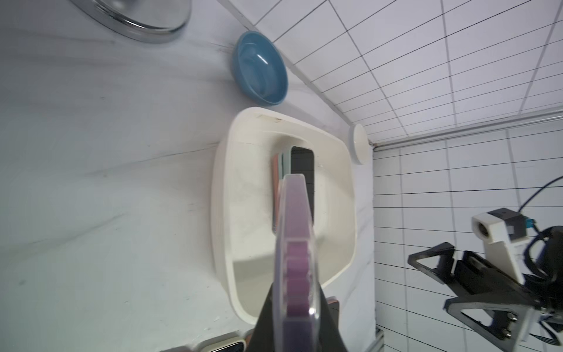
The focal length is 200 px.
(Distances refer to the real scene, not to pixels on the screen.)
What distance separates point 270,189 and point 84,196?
264mm

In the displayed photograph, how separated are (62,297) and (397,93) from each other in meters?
0.748

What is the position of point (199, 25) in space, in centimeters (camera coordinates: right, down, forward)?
(-13.9, -22.2, 31.0)

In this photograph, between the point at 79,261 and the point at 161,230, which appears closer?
the point at 79,261

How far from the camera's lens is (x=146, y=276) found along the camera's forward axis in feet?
0.766

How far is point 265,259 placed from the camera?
37.6 cm

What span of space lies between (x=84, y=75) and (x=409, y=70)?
2.040 ft

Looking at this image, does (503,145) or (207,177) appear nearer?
(207,177)

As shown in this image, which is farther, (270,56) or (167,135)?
(270,56)

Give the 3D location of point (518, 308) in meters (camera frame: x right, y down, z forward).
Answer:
(0.260, 0.140, 0.221)

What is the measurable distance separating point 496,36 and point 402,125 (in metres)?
0.350

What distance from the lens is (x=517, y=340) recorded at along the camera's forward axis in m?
0.214

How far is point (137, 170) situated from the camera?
235 millimetres

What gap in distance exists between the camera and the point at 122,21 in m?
0.228

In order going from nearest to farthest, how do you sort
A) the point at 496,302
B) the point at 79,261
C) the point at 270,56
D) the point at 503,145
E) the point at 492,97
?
1. the point at 79,261
2. the point at 496,302
3. the point at 270,56
4. the point at 492,97
5. the point at 503,145

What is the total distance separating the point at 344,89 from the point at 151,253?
1.913 ft

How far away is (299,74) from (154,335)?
21.46 inches

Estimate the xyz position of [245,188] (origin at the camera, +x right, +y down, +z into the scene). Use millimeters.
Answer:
(-75, 21, 351)

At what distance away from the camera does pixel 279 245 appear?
6.7 cm

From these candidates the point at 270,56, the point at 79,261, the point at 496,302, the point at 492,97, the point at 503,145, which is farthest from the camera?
the point at 503,145

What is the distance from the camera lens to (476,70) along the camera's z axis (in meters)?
0.487

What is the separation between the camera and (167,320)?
247 millimetres

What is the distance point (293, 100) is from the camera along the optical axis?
0.486 meters
